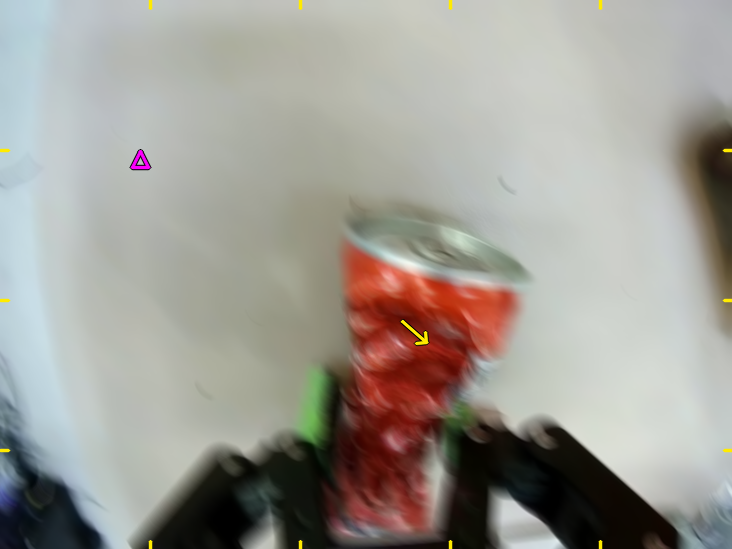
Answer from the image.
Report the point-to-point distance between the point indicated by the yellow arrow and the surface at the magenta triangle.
114 mm
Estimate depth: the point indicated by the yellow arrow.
109 mm
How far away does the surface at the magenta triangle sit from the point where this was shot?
127 mm
